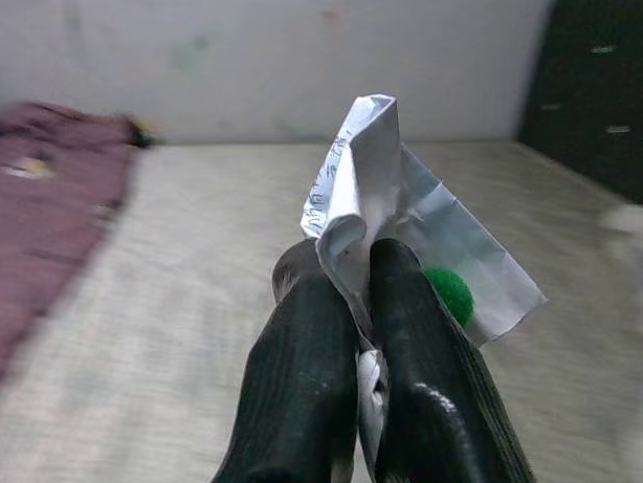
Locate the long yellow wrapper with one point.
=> There isn't a long yellow wrapper in this view.
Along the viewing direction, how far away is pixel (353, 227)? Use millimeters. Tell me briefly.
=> The depth is 67mm.
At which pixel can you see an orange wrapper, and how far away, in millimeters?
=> The camera can't see the orange wrapper from here.
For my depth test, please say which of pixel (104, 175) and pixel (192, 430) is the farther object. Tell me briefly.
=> Pixel (104, 175) sits farther back.
